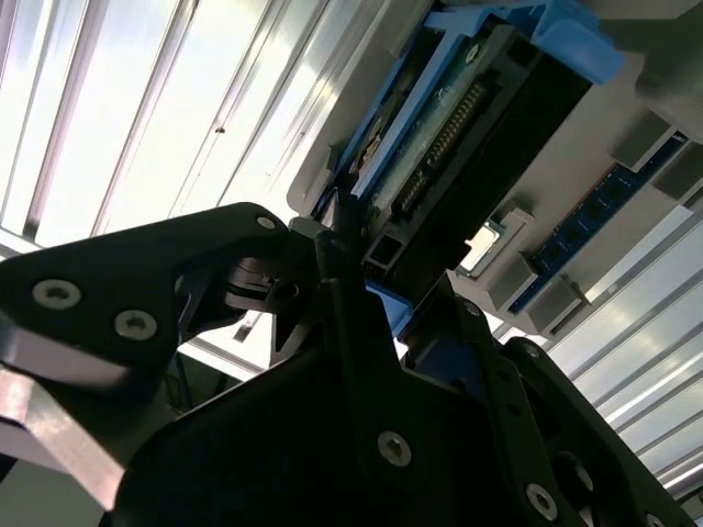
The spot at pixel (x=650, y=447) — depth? Around 38.3 cm
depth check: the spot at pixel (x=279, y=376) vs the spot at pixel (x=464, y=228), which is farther The spot at pixel (x=464, y=228)
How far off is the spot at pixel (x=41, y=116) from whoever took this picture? Around 25.3 cm
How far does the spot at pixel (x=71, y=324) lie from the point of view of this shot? Around 6.5 cm
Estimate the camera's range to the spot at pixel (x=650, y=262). Around 29.2 cm
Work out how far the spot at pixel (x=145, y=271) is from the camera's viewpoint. Around 8.1 cm
